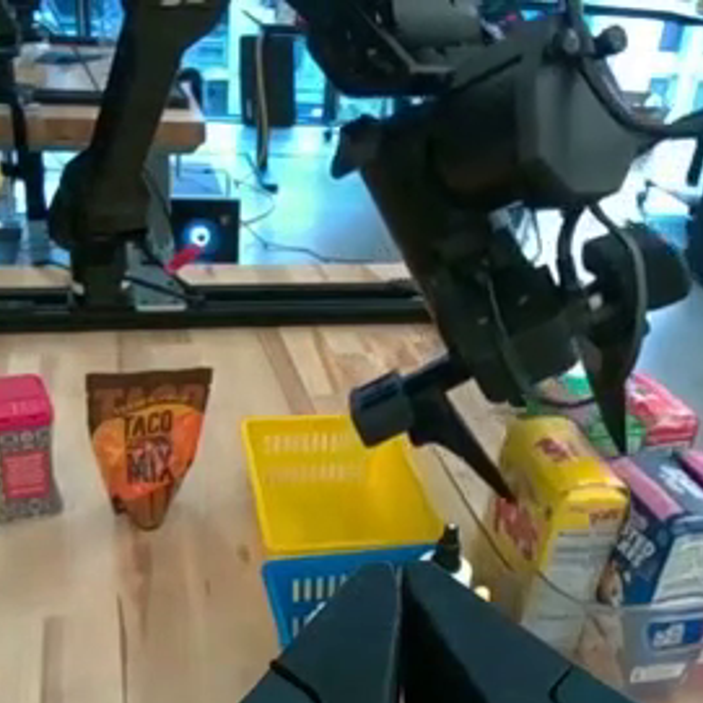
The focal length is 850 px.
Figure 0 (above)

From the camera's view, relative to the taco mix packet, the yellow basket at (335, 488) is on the right.
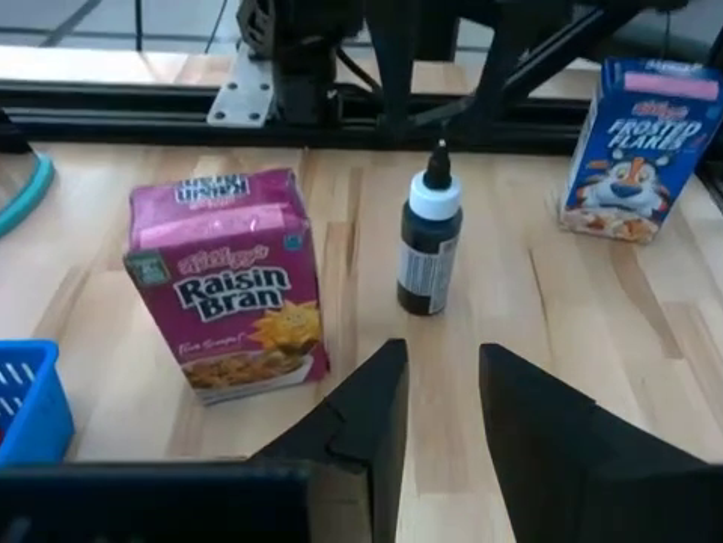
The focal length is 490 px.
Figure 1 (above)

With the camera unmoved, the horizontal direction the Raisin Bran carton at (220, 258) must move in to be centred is right.
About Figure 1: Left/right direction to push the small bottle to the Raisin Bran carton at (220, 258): left.
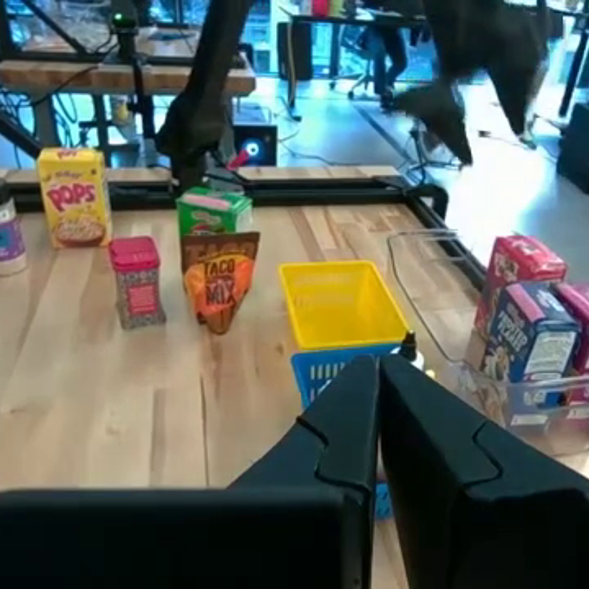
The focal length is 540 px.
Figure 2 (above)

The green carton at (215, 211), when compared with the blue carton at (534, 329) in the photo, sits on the left.
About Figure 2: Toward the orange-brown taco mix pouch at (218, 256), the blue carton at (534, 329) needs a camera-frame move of 27.7 centimetres to the left, 6.7 centimetres up and 12.4 centimetres forward.
